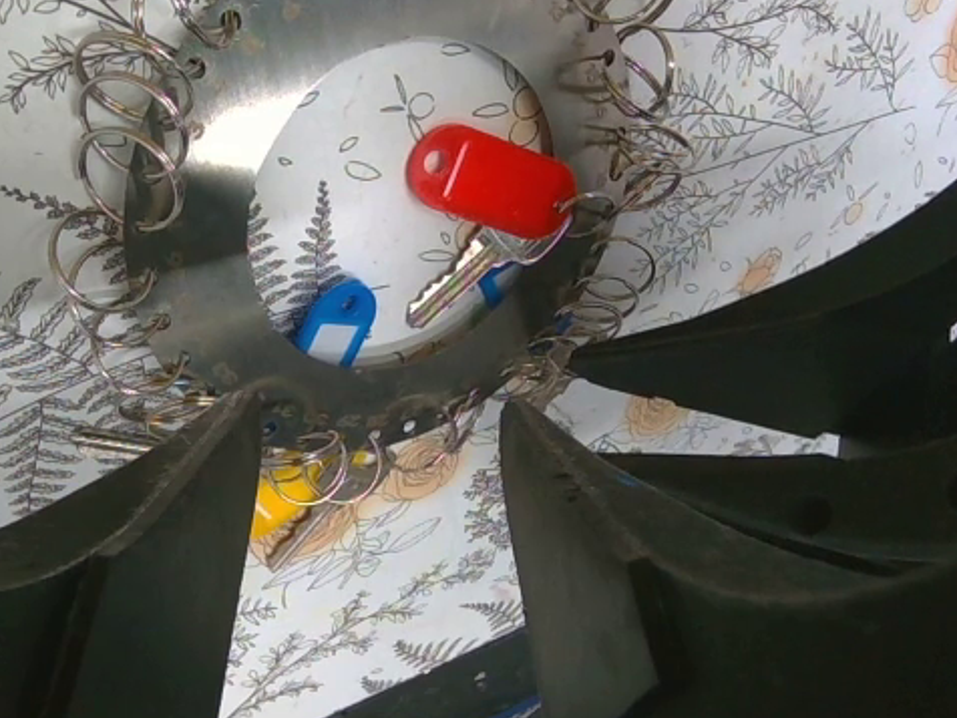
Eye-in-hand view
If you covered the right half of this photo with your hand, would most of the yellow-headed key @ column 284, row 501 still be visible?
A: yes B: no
A
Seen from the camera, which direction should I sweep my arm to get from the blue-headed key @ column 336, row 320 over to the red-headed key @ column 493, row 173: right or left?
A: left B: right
B
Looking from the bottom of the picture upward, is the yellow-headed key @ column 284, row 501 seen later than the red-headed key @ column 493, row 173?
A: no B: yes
A
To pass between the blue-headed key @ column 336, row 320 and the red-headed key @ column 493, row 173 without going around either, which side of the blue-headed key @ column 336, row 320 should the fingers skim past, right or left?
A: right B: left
A
